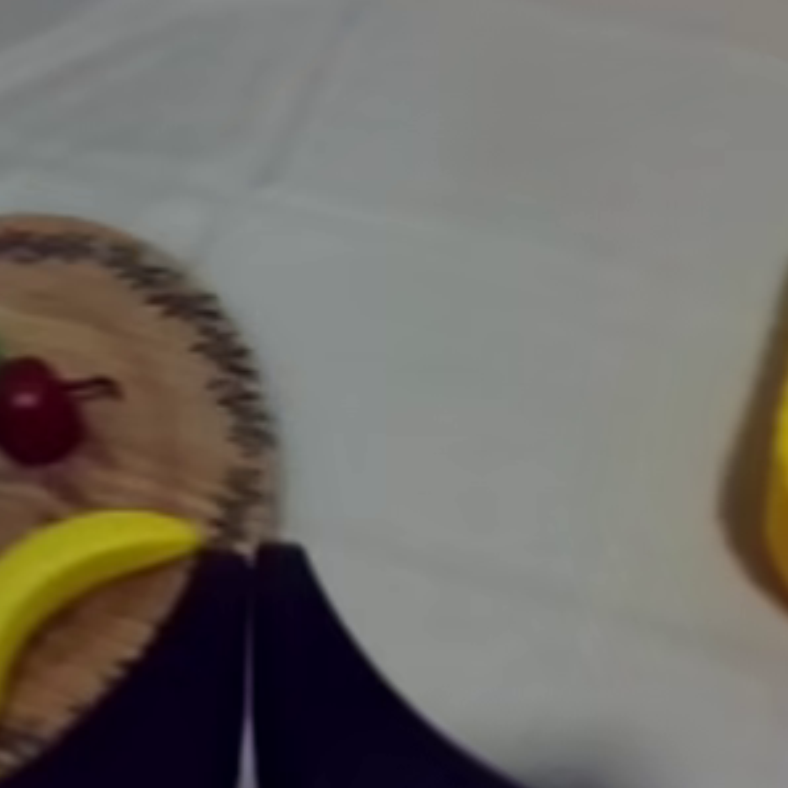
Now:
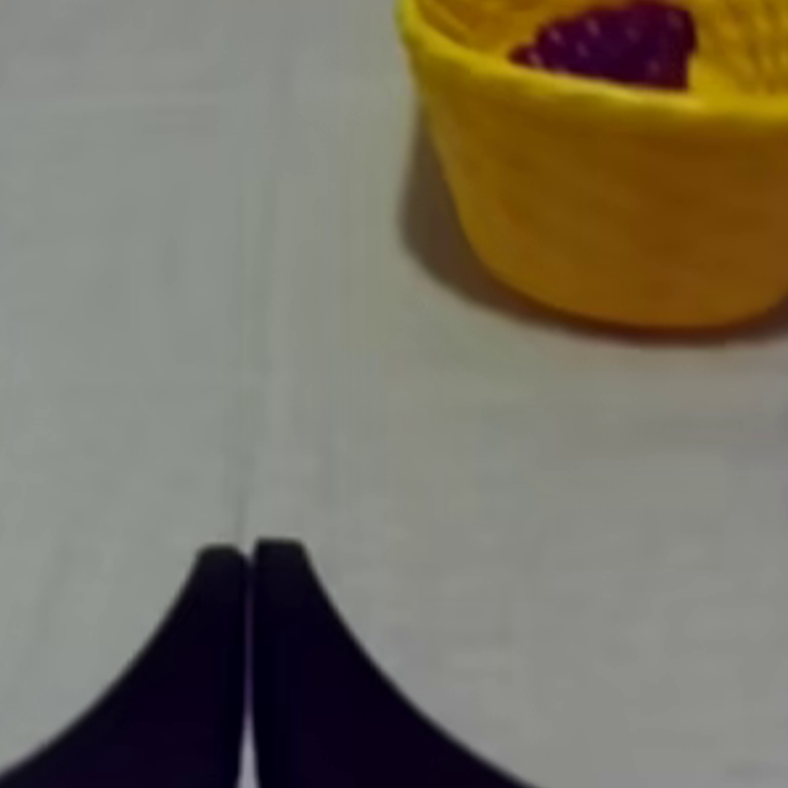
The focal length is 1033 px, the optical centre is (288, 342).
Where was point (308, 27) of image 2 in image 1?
[699, 208]
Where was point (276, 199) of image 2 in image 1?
[635, 426]
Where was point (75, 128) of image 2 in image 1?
[479, 278]
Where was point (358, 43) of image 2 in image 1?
[738, 245]
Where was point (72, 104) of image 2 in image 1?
[479, 245]
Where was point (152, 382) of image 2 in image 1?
[504, 588]
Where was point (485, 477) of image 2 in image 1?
[711, 740]
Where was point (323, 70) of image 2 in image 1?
[703, 273]
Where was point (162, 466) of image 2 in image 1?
[496, 668]
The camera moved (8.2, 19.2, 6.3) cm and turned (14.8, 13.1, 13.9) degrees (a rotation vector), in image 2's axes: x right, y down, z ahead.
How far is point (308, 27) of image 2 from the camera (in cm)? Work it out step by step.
Match in image 1: (699, 208)
Lens distortion: too large to triangulate
Estimated depth ~ 50.7 cm
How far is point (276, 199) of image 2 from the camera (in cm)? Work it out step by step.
Match in image 1: (635, 426)
Lens distortion: too large to triangulate
Estimated depth ~ 41.4 cm
